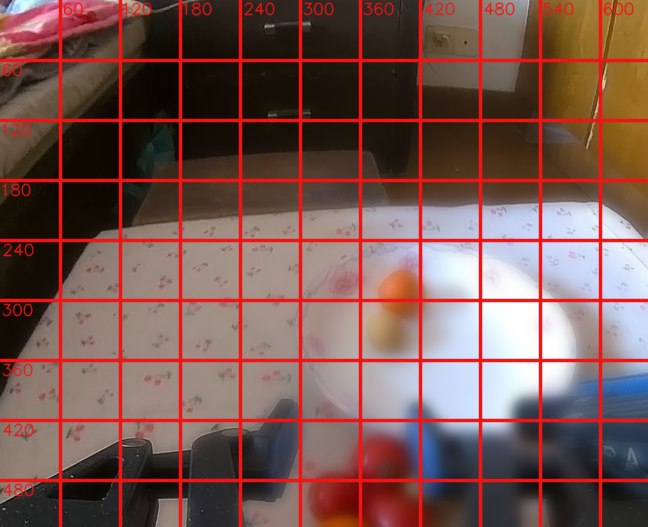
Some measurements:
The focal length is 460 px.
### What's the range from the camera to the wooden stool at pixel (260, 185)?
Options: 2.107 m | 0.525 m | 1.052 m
0.525 m

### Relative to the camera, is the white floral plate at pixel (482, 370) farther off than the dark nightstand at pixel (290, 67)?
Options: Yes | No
No

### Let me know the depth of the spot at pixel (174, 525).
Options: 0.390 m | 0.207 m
0.207 m

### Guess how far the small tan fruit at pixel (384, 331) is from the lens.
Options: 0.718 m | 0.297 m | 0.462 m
0.297 m

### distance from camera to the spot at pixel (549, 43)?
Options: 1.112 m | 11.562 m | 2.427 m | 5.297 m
1.112 m

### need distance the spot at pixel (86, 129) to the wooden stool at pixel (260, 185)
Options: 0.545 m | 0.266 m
0.266 m

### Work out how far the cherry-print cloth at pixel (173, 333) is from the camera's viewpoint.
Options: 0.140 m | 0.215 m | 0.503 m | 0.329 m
0.329 m

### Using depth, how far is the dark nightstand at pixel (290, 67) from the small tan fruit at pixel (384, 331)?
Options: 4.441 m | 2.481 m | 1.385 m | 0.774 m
0.774 m

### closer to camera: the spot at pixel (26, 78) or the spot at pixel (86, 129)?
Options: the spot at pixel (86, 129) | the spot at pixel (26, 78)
the spot at pixel (26, 78)

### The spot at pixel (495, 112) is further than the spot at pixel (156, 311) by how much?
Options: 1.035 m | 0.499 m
1.035 m

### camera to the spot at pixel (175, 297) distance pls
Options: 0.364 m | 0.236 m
0.364 m

